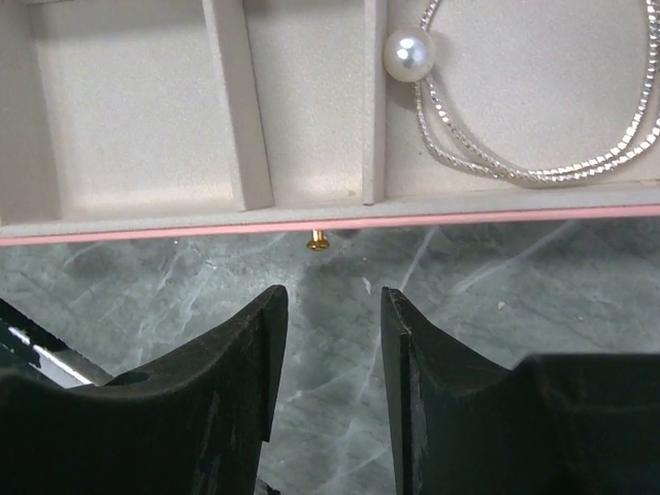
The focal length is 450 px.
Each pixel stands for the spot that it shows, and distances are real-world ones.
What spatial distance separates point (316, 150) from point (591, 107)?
0.086 metres

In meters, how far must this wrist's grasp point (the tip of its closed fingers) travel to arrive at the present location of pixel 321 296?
0.013

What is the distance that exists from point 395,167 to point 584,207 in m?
0.058

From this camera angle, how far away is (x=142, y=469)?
0.057 meters

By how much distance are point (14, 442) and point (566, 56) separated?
0.152 m

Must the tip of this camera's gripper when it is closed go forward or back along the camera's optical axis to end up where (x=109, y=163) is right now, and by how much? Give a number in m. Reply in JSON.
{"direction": "forward", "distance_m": 0.020}

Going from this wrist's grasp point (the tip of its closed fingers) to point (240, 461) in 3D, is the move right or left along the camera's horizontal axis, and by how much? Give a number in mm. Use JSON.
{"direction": "left", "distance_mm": 19}

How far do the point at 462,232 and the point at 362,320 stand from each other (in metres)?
0.046

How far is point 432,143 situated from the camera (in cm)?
14.0

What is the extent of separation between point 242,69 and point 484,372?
0.118 metres

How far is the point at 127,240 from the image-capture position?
7.00 inches

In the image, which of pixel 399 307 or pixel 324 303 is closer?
pixel 399 307

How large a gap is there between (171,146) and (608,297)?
0.518 ft

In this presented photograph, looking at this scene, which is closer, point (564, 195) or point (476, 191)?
point (564, 195)

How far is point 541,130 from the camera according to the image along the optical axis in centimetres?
13.4

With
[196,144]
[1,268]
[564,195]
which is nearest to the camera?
[564,195]

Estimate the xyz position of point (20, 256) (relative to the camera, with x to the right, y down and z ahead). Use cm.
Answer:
(-12.9, 0.4, 19.0)

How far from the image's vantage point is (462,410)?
0.046 metres

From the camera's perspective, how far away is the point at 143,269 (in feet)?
0.582

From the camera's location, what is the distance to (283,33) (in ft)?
0.495

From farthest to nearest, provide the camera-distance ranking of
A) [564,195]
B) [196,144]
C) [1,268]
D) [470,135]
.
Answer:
[1,268] → [196,144] → [470,135] → [564,195]

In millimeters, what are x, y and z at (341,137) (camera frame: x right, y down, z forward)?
(4, -37, 149)

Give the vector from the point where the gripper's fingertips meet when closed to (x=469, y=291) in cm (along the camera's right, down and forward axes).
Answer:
(4.6, -0.3, 0.0)

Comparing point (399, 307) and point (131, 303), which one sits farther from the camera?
point (131, 303)

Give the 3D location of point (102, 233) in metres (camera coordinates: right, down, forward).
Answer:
(-0.073, -0.004, 0.147)

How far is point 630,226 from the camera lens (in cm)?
13.6

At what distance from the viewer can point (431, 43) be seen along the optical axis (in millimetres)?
126
